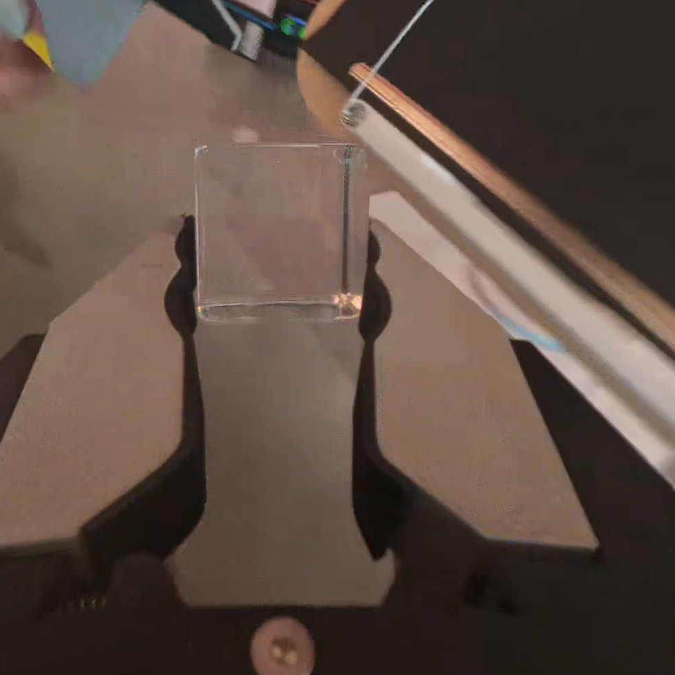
the spot at (534, 337) z-depth ... 344mm
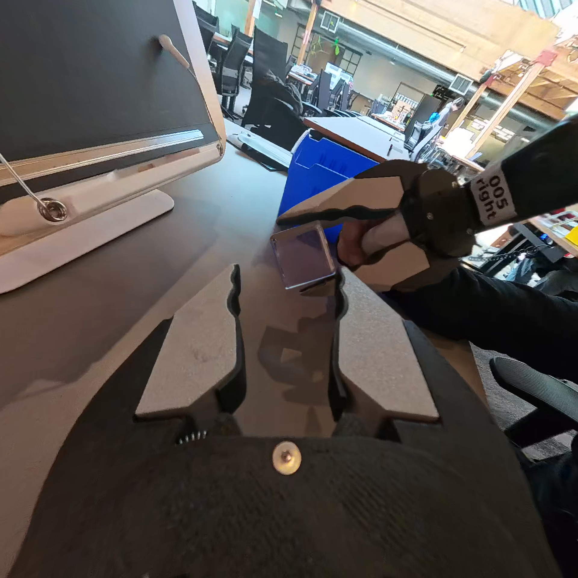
the spot at (53, 306) z-depth ... 179mm
